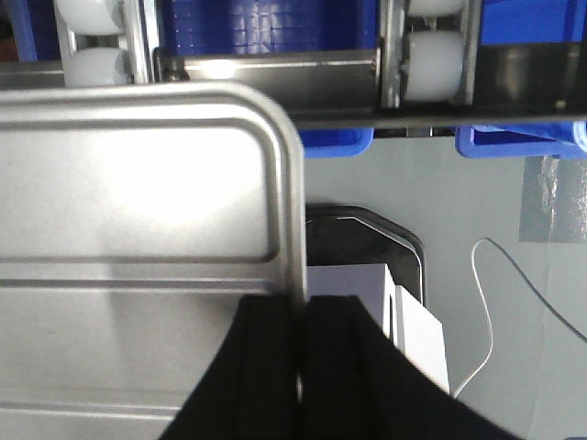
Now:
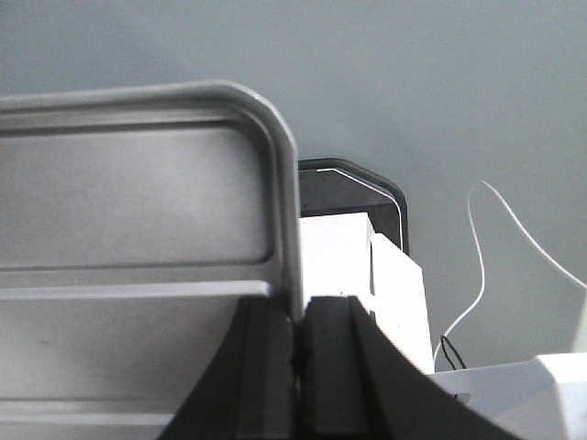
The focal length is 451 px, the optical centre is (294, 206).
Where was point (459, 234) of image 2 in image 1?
[471, 291]
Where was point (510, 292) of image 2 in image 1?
[521, 354]
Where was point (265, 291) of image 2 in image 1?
moved
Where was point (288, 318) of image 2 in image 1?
on the gripper
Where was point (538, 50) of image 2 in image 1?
hidden
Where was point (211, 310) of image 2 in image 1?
moved
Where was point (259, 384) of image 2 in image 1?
on the gripper
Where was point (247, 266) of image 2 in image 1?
moved
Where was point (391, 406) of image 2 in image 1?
on the gripper
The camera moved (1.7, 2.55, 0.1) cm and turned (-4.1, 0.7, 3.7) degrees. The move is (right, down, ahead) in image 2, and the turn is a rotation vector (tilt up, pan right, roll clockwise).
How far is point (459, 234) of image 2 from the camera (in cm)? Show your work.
In image 1: (471, 291)
Lens distortion: small
Corrected for the turn = (471, 291) rotated by (4.1, -0.7, -3.7) degrees = (467, 246)
Parallax in y = 246 - 234 = 12 px
Pixels from centre = 246 - 206 = 40 px
Depth = (focal length × move down - pixels from centre × move ahead) / parallax = (451 × 2.55 - 40 × 0.1) / 12 = (1150.05 - 4) / 12 = 1146.05 / 12 = 95.5 cm
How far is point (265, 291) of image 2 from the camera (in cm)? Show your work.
In image 1: it moved, so can't triangulate
Depth by eye ≈ 11.6 cm
